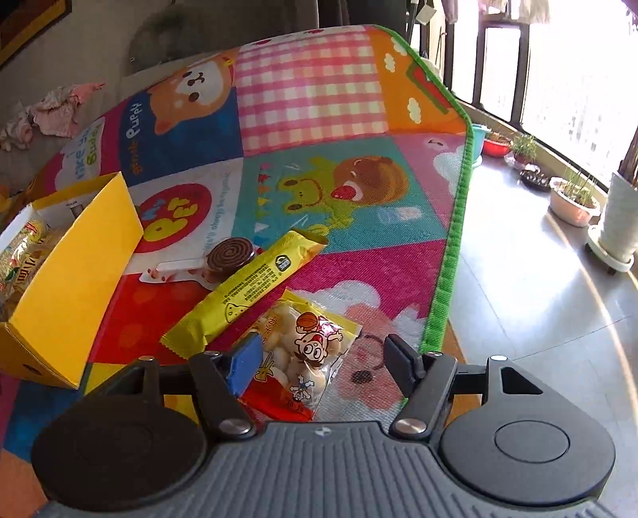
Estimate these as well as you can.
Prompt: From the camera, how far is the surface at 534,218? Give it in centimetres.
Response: 120.2 cm

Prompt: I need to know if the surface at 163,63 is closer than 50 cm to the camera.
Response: no

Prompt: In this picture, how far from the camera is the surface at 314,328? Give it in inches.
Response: 5.8 in

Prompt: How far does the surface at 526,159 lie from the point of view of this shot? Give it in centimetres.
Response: 154.3 cm

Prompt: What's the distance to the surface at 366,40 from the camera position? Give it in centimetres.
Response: 34.2 cm

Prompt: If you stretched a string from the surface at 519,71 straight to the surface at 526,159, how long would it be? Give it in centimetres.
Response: 89.9 cm

